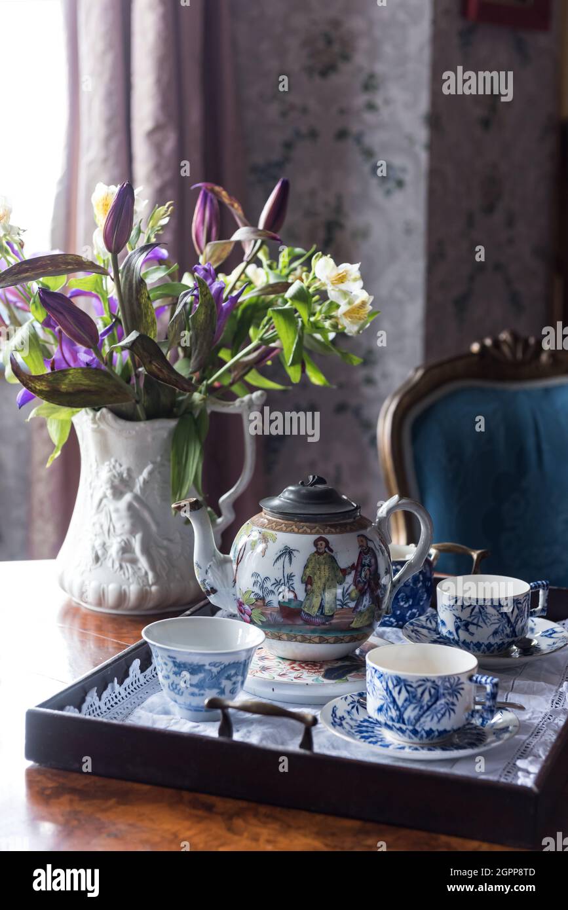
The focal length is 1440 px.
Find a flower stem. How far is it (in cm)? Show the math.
Location: (126, 331)
Edge pixels: (111, 253), (142, 419)
Span in pixels = √((142 - 111)² + (419 - 253)²) = 169 px
Actual span ≈ 14.8 cm
Depth = focal length · actual span / span in pixels = 1440 · 14.8 / 169 = 126.1 cm
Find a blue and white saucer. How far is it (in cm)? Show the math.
Location: (376, 735)
Edge pixels: (321, 721), (512, 735)
Span in pixels = √((512 - 321)² + (735 - 721)²) = 192 px
Actual span ≈ 13.6 cm
Depth = focal length · actual span / span in pixels = 1440 · 13.6 / 192 = 102.0 cm
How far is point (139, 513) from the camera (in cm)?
132.3
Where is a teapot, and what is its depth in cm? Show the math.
Location: (306, 568)
Edge pixels: (196, 568), (420, 568)
Span in pixels = 420 - 196 = 224 px
Actual span ≈ 17.7 cm
Depth = focal length · actual span / span in pixels = 1440 · 17.7 / 224 = 113.8 cm
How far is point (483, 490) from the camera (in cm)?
180.6
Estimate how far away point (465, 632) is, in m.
1.172
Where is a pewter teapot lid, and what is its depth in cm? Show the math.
Location: (310, 502)
Edge pixels: (261, 501), (359, 507)
Span in pixels = √((359 - 261)² + (507 - 501)²) = 98 px
Actual span ≈ 7.9 cm
Depth = focal length · actual span / span in pixels = 1440 · 7.9 / 98 = 116.1 cm
